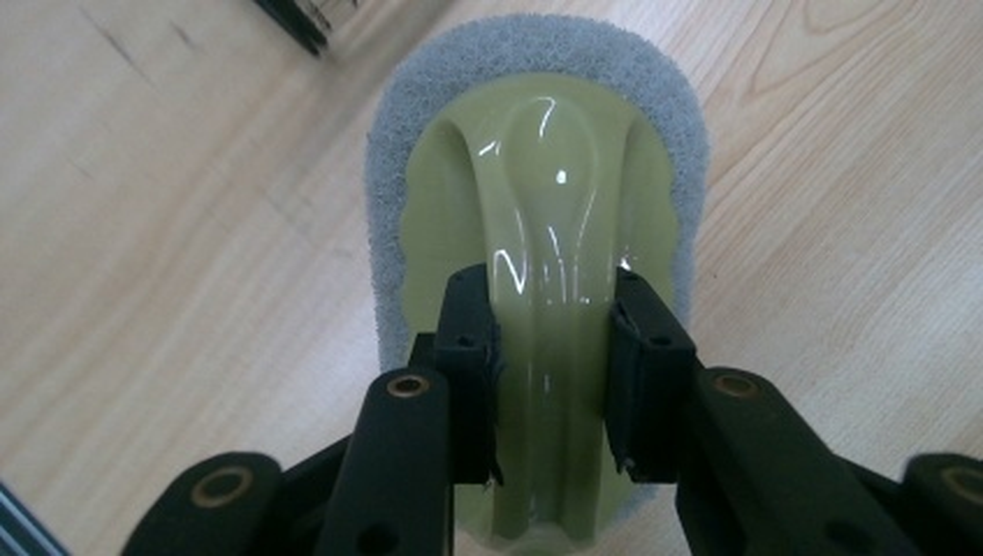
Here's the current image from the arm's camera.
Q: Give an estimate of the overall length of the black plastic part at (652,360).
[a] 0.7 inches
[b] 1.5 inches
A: [b] 1.5 inches
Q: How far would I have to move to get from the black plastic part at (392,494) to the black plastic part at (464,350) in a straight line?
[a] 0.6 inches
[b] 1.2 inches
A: [b] 1.2 inches
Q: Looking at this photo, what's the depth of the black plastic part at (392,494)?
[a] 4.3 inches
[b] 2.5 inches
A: [b] 2.5 inches
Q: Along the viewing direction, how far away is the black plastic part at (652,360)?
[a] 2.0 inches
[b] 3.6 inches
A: [b] 3.6 inches
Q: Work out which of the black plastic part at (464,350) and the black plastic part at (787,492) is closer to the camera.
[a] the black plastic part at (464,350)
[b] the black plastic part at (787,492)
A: [b] the black plastic part at (787,492)
